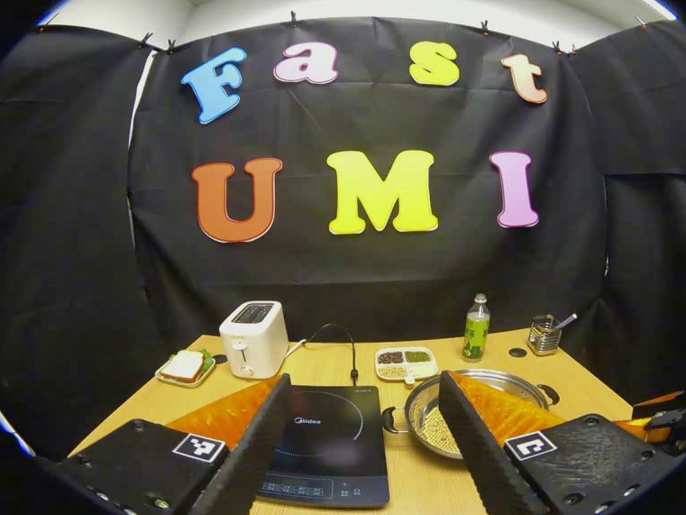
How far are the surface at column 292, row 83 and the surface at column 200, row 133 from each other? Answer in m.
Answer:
I'd say 0.376 metres.
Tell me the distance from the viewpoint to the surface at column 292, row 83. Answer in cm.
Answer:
That's 81.2 centimetres.
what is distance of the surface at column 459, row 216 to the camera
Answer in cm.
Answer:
The camera is 84.6 centimetres from the surface at column 459, row 216.
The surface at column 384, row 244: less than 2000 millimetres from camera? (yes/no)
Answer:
yes
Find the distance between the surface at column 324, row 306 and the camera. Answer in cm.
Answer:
Estimated at 90.7 centimetres.
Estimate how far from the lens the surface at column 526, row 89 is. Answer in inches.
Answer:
Depth: 29.1 inches.
